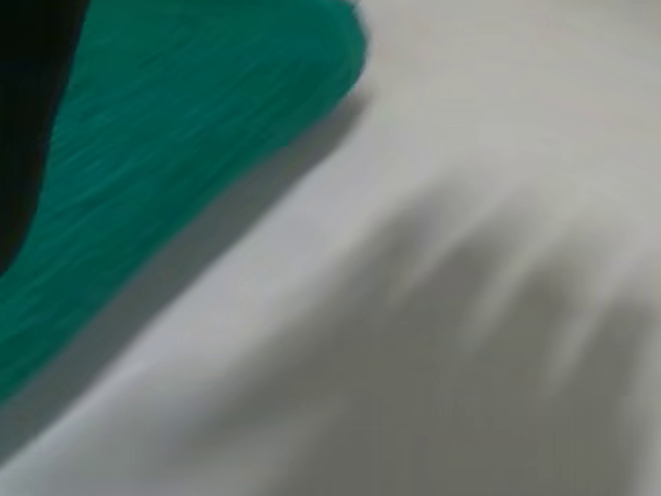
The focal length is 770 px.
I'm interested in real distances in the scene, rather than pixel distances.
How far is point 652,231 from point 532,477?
138mm

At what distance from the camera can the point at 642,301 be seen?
235 mm

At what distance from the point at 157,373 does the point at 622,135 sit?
250 millimetres

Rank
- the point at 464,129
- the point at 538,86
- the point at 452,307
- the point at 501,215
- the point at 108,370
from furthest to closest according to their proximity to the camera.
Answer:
the point at 538,86
the point at 464,129
the point at 501,215
the point at 452,307
the point at 108,370

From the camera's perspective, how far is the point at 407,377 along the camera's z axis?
7.45 inches

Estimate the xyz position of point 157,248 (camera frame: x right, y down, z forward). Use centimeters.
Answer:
(-4.5, 0.0, 20.7)

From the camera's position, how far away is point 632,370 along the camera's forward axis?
8.17 inches

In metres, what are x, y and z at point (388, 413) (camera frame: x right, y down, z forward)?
(0.014, 0.038, 0.179)

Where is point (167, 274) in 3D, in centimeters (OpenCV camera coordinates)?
(-4.1, 0.7, 20.3)

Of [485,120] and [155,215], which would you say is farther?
[485,120]

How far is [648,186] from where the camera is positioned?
0.301 m

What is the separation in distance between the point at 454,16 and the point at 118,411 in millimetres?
329

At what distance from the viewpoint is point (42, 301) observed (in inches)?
7.03

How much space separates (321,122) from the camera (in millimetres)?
288

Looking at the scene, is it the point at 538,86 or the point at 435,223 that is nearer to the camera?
the point at 435,223

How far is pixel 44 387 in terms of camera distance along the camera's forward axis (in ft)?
0.554

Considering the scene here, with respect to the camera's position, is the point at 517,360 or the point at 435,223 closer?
the point at 517,360

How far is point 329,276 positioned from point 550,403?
6.8cm

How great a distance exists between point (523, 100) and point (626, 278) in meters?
0.129

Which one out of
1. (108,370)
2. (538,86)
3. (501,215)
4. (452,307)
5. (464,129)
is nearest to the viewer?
(108,370)

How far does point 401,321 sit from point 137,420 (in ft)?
0.241

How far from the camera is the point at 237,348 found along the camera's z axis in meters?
0.187

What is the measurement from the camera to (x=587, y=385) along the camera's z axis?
199 mm
